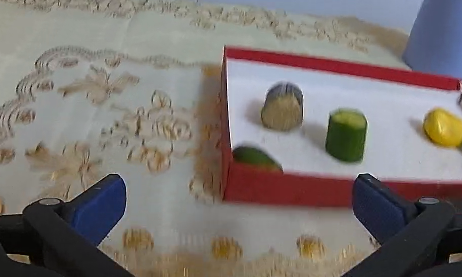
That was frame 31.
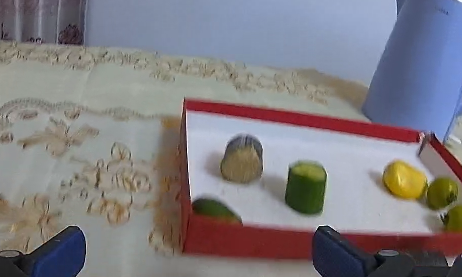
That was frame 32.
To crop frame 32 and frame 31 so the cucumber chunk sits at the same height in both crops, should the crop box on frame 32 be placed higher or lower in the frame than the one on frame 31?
Lower

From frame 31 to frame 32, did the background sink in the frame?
Yes

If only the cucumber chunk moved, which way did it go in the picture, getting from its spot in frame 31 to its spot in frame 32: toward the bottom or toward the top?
Toward the bottom

